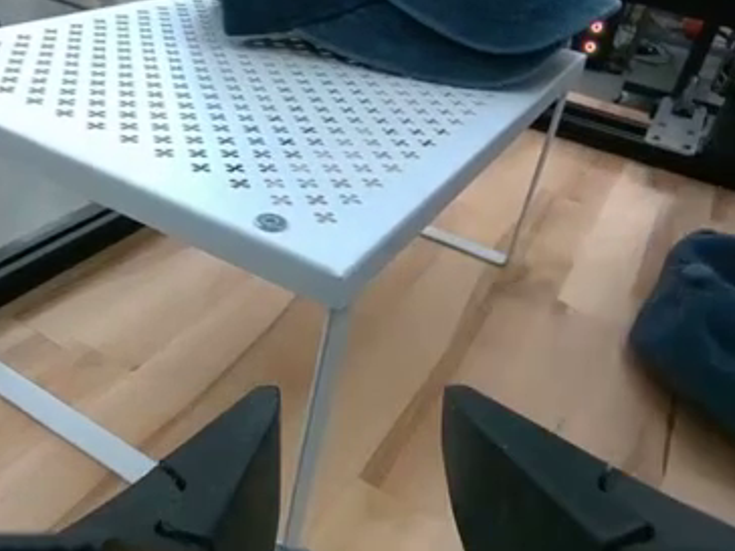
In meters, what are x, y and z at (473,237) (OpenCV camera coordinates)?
(0.077, -0.028, 0.497)

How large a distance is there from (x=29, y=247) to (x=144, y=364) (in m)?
0.113

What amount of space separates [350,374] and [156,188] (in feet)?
0.637

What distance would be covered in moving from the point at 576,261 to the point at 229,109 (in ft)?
1.043

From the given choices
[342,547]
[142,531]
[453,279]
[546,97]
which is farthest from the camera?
[453,279]

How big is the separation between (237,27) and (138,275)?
0.170 metres

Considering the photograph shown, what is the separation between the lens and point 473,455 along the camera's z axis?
9.0 cm

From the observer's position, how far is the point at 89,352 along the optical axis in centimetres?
34.3

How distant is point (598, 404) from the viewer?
0.373 meters

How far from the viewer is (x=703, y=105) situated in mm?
796

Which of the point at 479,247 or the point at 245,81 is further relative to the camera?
the point at 479,247

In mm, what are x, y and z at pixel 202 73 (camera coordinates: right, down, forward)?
(-73, -89, 286)

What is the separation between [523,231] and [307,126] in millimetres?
300

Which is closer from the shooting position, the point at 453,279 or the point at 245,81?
the point at 245,81

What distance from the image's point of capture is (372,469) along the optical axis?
313 mm

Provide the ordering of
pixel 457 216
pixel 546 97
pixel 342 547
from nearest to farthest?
pixel 342 547, pixel 546 97, pixel 457 216

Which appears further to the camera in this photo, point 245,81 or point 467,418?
point 245,81

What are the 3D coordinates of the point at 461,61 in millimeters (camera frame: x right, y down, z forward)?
(44, -102, 320)

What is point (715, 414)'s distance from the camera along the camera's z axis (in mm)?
375

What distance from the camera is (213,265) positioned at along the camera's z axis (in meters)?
0.422

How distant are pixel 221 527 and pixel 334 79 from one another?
26.8cm

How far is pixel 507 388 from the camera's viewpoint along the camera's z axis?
0.372 meters

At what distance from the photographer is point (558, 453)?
0.265 feet
